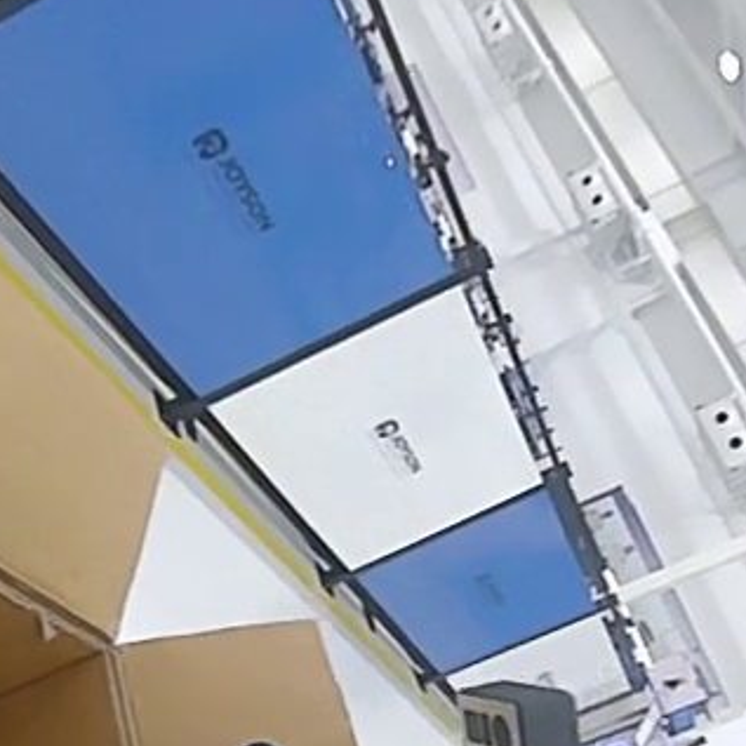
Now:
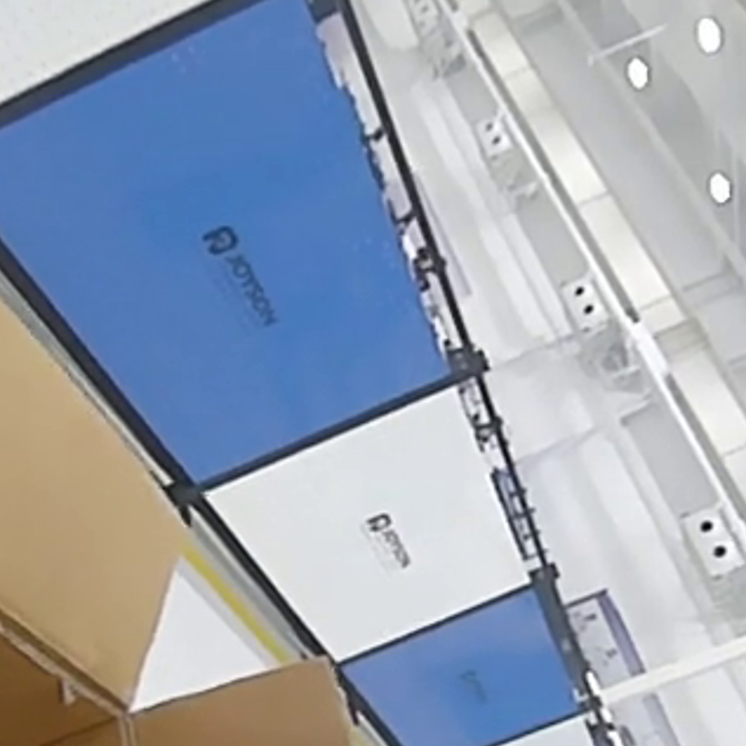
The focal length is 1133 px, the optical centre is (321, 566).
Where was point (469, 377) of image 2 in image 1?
[474, 276]
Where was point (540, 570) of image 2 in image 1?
[552, 469]
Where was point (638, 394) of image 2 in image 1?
[650, 285]
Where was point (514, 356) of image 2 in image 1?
[521, 251]
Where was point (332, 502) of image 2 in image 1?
[340, 409]
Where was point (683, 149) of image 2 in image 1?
[690, 26]
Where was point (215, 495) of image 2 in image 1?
[220, 407]
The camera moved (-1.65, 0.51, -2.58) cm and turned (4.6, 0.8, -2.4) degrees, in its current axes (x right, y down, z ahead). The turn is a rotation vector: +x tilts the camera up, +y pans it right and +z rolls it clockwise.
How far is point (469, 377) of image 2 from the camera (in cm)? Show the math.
Same point in image 1: (474, 276)
Lens distortion: small
Without the rotation = (474, 276) rotated by (-4.6, -0.8, 2.4) degrees = (465, 378)
Shift in x = 465 - 469 = -4 px, too small to triangulate
Depth by eye ≈ 352.6 cm
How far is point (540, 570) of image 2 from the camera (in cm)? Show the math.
Same point in image 1: (552, 469)
Lens distortion: small
Without the rotation = (552, 469) rotated by (-4.6, -0.8, 2.4) degrees = (537, 570)
Shift in x = 537 - 540 = -3 px, too small to triangulate
Depth by eye ≈ 430.3 cm
